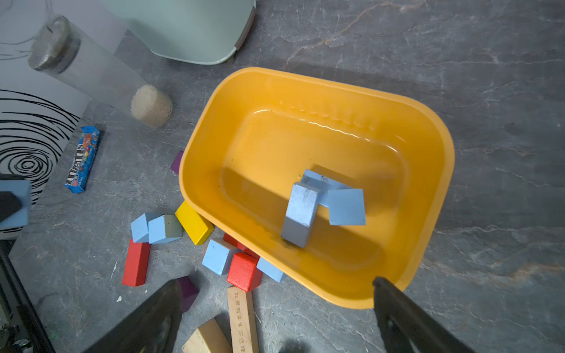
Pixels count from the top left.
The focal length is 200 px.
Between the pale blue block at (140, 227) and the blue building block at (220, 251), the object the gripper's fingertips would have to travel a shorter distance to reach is the blue building block.
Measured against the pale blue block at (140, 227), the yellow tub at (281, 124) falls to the right in the image.
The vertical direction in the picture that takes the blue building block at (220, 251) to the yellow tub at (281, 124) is up.
